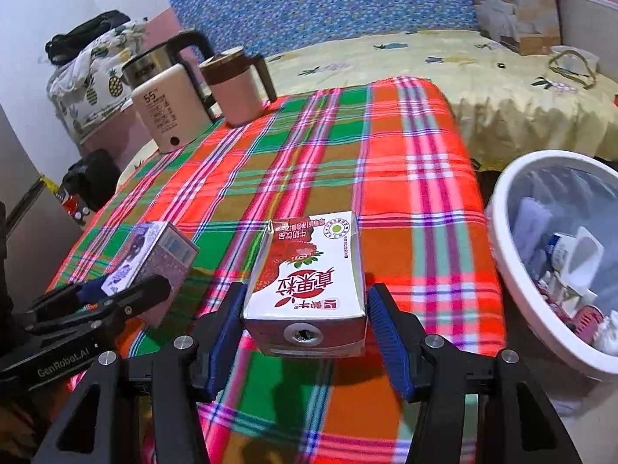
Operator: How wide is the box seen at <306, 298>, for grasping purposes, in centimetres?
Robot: Close to 5 cm.
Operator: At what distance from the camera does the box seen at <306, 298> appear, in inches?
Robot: Around 4 in.
